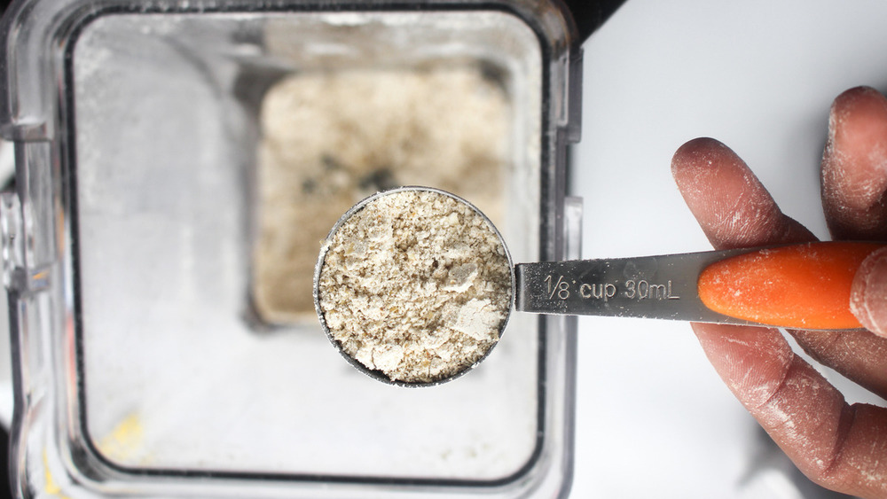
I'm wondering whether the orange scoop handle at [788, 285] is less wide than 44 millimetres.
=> yes
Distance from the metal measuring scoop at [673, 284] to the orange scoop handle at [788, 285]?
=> roughly 25 millimetres
